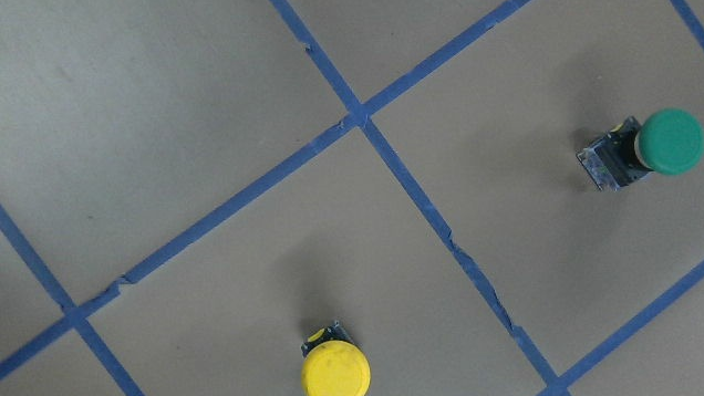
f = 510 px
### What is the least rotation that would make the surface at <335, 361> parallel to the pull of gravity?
88 deg.

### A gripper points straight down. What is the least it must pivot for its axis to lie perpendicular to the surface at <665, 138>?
8 deg.

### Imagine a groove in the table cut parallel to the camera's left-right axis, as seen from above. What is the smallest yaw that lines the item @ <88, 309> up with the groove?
35 deg.

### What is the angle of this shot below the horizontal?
85 deg.

